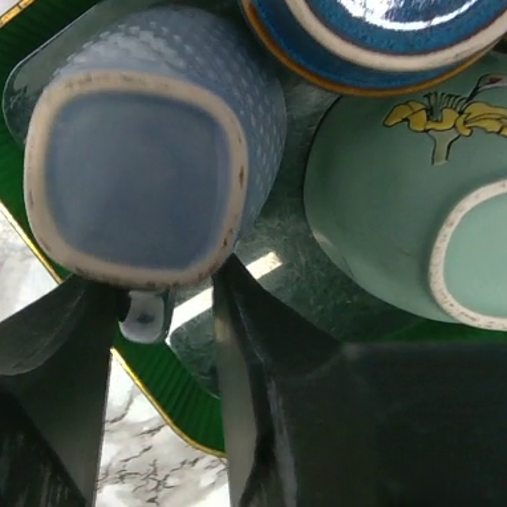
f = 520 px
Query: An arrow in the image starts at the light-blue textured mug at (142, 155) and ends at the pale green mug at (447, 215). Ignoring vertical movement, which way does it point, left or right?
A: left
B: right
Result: B: right
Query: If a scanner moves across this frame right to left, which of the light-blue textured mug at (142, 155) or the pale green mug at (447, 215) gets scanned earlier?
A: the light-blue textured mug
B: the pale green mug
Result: B: the pale green mug
